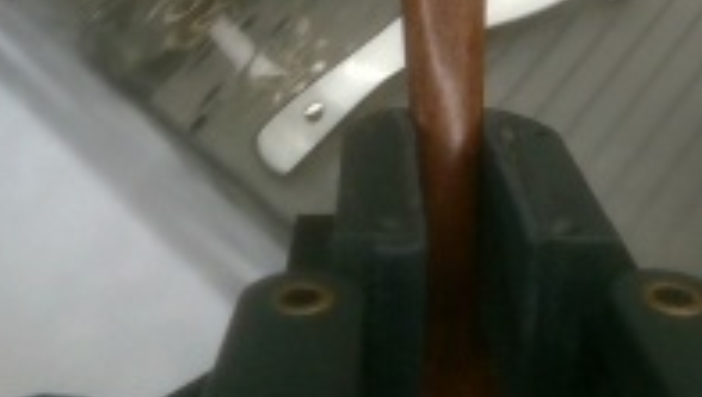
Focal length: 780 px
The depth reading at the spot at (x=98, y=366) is 22.6 cm.
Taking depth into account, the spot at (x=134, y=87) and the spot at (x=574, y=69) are 13.7 cm apart.
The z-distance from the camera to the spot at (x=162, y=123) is 24.1 cm.
